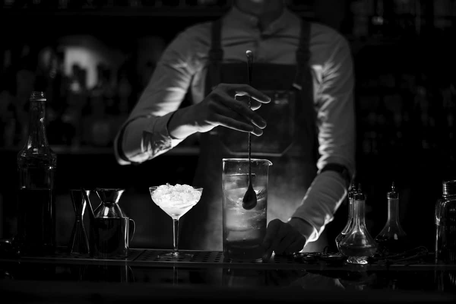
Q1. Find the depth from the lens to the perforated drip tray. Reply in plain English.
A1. The perforated drip tray is at a depth of 1.51 metres.

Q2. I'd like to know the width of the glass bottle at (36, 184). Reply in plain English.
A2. Edge to edge, the glass bottle at (36, 184) spans 0.07 metres.

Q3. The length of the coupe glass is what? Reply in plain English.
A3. Physically, the coupe glass is about 0.14 metres in length.

